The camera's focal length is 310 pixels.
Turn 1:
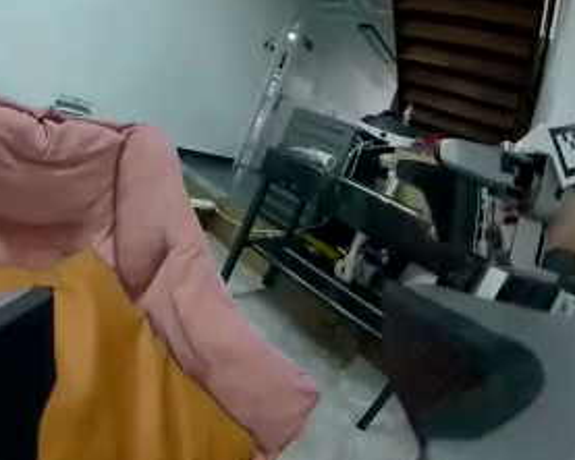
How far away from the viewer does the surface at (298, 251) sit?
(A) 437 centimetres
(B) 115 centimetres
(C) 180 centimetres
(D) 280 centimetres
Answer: C
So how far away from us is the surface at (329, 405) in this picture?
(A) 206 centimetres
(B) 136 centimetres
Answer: B
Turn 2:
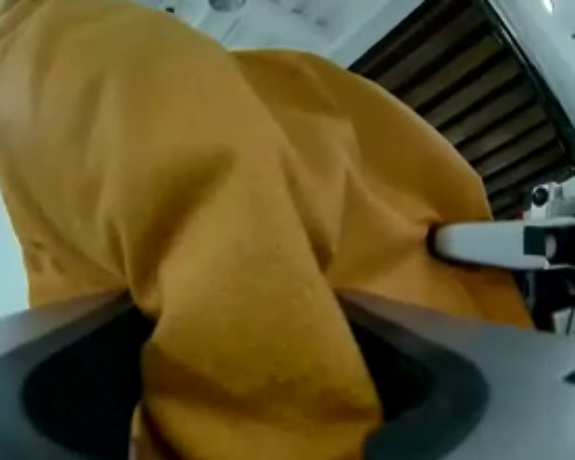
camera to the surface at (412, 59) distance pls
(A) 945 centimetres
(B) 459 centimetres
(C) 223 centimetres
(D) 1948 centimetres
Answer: C
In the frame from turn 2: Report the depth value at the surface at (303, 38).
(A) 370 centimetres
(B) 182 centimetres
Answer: B
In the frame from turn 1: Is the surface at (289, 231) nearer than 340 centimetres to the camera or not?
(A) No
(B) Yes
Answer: B
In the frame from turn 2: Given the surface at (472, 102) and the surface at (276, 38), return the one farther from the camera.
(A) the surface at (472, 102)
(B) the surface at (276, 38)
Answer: A
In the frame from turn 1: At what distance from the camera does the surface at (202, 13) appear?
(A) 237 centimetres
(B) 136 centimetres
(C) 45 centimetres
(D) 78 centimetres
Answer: A
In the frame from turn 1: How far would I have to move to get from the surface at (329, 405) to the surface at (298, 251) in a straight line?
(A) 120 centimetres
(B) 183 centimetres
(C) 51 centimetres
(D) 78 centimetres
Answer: D
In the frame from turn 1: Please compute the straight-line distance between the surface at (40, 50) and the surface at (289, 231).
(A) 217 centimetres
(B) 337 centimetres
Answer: A
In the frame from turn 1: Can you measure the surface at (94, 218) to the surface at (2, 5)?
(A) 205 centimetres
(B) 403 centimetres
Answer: A
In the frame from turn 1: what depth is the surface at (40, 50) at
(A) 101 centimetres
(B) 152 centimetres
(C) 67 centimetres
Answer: B
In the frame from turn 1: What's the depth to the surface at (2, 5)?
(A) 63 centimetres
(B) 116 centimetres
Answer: B
